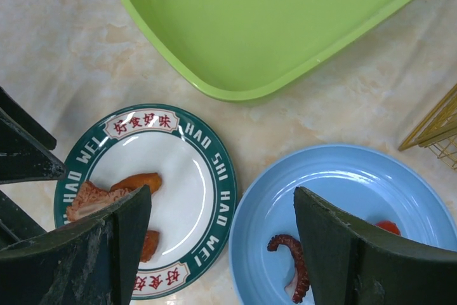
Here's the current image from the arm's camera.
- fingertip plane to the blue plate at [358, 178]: 7.6 cm
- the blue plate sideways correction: Right: 13.3 cm
